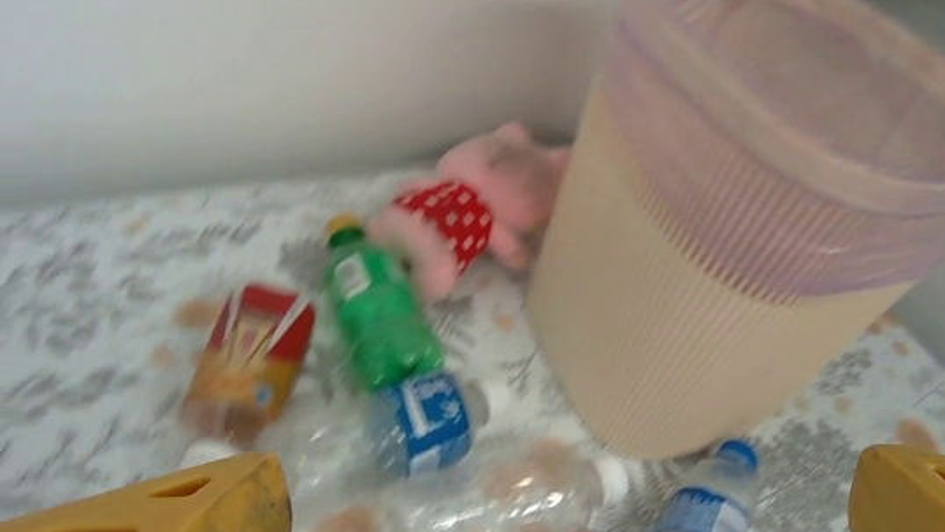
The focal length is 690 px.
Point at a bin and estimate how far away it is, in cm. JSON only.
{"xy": [773, 209], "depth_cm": 34.7}
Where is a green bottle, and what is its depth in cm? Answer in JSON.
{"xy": [378, 306], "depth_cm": 48.8}
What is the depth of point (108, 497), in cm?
7.8
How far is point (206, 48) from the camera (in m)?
0.55
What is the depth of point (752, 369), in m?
0.46
